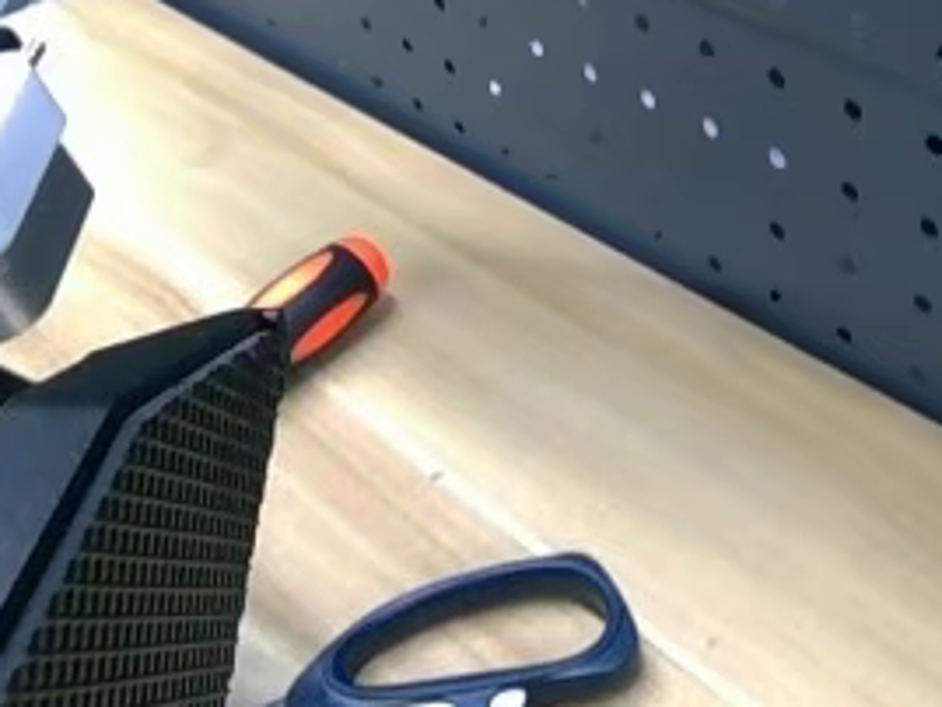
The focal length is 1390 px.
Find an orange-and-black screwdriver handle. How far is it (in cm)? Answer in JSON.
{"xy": [334, 285], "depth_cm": 42.6}
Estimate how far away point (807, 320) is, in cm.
43.0
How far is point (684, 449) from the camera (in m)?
0.40
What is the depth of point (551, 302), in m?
0.46
